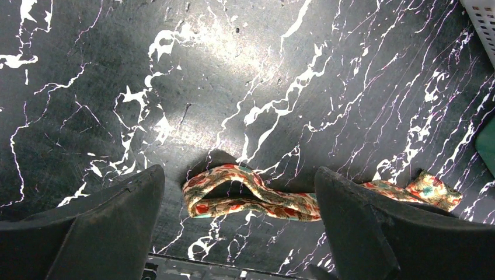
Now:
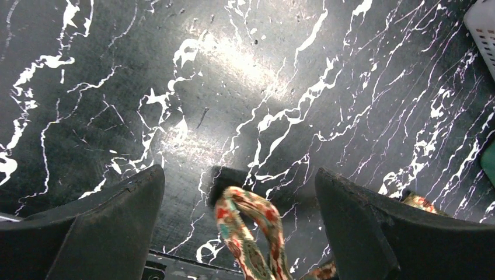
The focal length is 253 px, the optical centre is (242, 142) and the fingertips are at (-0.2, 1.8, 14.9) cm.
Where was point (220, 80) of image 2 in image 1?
[200, 74]
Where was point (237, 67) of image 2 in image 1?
[218, 59]
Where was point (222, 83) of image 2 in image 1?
[203, 76]
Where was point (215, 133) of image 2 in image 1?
[199, 129]
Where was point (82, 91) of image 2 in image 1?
[50, 92]
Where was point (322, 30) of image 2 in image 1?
[309, 14]
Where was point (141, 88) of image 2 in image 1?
[115, 86]
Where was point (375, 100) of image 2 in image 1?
[367, 87]
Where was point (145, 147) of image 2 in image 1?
[125, 147]
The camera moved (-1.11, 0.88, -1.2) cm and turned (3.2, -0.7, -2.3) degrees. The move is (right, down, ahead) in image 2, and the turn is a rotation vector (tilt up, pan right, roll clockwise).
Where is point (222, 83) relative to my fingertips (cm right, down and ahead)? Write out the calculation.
In image 1: (203, 76)
Lens distortion: small
With the camera's turn undone = (203, 76) rotated by (-3.2, 0.7, 2.3) degrees = (209, 90)
Disparity in x = 209 − 222 = -13 px
Pixels from centre = 209 − 242 = -33 px
Depth = (focal length × move right − pixels from centre × move ahead) / disparity = (253 × (-1.11) − (-33) × (-1.2)) / (-13) = (-280.83 − 39.6) / (-13) = -320.43 / (-13) = 24.6 cm
Right of the camera = (x − centre x) × depth / focal length = (222 − 242) × 24.6 / 253 = -1.9 cm
Down from the camera = (y − centre y) × depth / focal length = (83 − 142) × 24.6 / 253 = -5.7 cm
From the fingertips = (right, down, depth) − fingertips = (-1.9, -5.7, 24.6) − (-0.2, 1.8, 14.9) = (-1.7, -7.5, 9.7) cm
Between the fingers? no
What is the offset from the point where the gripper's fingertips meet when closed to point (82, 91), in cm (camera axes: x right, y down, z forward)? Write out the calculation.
In image 1: (50, 92)
Lens distortion: small
With the camera's turn undone = (50, 92) rotated by (-3.2, 0.7, 2.3) degrees = (59, 99)
Disparity in x = 59 − 82 = -23 px
Pixels from centre = 59 − 242 = -183 px
Depth = (focal length × move right − pixels from centre × move ahead) / disparity = (253 × (-1.11) − (-183) × (-1.2)) / (-23) = (-280.83 − 219.6) / (-23) = -500.43 / (-23) = 21.8 cm
Right of the camera ≈ -14.0 cm
Down from the camera ≈ -4.4 cm
From the fingertips = (right, down, depth) − fingertips = (-14.0, -4.4, 21.8) − (-0.2, 1.8, 14.9) = (-13.8, -6.2, 6.9) cm
Between the fingers? no
